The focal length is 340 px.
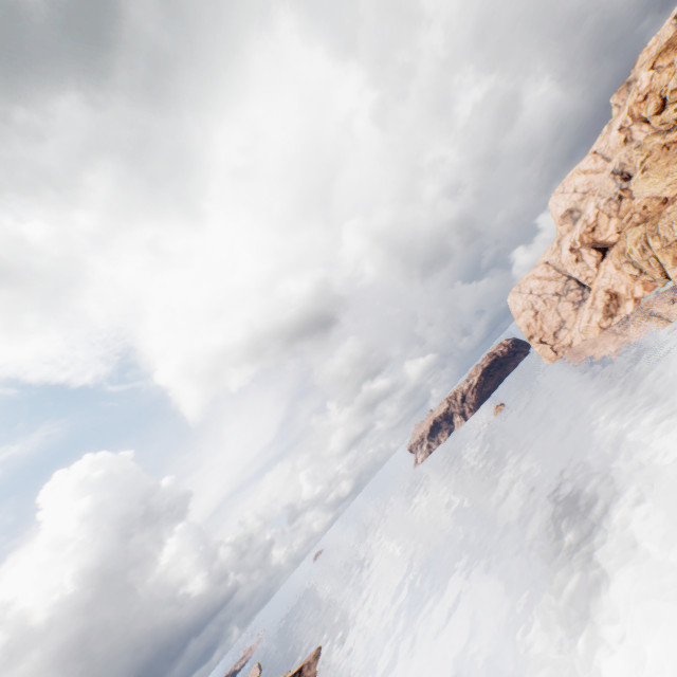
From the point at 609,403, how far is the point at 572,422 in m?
9.54

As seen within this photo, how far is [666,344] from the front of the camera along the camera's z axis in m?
64.7

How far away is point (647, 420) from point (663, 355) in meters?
18.3

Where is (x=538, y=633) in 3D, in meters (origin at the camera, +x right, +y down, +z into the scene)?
(23.82, 35.00, 40.22)

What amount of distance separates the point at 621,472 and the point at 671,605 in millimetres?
22057

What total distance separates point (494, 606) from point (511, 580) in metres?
4.57

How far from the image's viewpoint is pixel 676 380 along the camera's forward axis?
54.0 meters

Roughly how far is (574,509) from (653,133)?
82346 mm

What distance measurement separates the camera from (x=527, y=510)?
6284 centimetres

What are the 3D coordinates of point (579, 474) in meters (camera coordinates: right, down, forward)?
(40.81, 23.05, 57.41)

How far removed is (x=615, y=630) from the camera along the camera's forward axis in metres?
32.8

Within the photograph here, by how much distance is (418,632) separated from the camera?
63562 millimetres

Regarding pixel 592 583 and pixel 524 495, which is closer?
pixel 592 583

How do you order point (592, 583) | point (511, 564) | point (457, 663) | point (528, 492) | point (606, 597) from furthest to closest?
1. point (528, 492)
2. point (511, 564)
3. point (457, 663)
4. point (592, 583)
5. point (606, 597)

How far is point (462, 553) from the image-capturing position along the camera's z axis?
236ft

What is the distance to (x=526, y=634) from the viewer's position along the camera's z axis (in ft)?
137

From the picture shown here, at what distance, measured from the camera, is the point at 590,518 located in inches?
1855

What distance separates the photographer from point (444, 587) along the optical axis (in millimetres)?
67438

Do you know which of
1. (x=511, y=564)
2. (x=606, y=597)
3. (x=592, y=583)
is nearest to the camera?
(x=606, y=597)

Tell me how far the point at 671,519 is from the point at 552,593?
16720 mm

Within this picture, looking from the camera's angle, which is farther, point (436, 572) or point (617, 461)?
point (436, 572)

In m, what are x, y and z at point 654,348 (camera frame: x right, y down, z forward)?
(63.08, 2.01, 67.62)

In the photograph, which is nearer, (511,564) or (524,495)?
(511,564)
